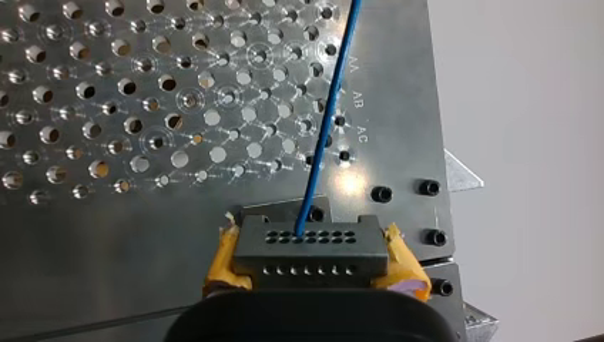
(1) So how far away from us is the surface at 261,265 in this picture? A rough figure will do.
Solution: Its depth is about 111 millimeters.
(2) So how far away from us is the dark grey block connector @ 311,250 in this picture? A rough figure will do.
Solution: Its depth is about 111 millimeters.
(3) So how far away from us is the surface at 419,56 in this picture? A rough figure will do.
Solution: Its depth is about 252 millimeters.
(4) So how far away from us is the surface at 268,148 in this picture? A rough figure will do.
Solution: Its depth is about 236 millimeters.
(5) So how far away from us is the surface at 480,26 in this picture? A rough figure will do.
Solution: Its depth is about 271 millimeters.
